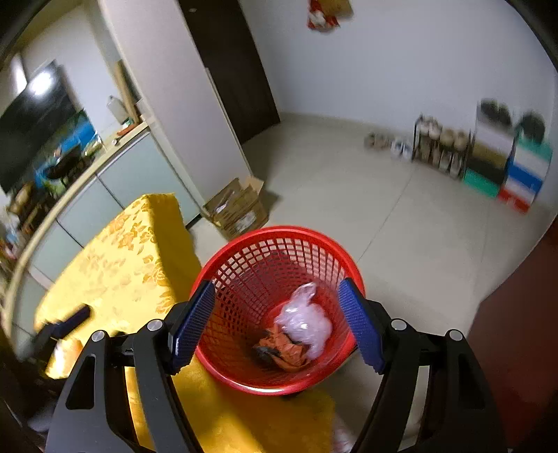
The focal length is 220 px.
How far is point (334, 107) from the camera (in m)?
1.704
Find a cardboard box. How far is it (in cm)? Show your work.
Position in the image: (240, 205)
Edge pixels: (217, 228), (261, 191)
Apparent span = √((261 - 217)² + (228 - 191)²) = 57 px
True span ≈ 30.4 cm
Depth = focal length × true span / apparent span = 220 × 30.4 / 57 = 117.3 cm
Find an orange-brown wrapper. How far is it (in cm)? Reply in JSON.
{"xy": [282, 352], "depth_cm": 27.7}
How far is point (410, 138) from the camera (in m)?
1.351
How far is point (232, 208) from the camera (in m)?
1.054
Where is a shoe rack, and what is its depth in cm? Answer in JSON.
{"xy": [443, 146], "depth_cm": 101.9}
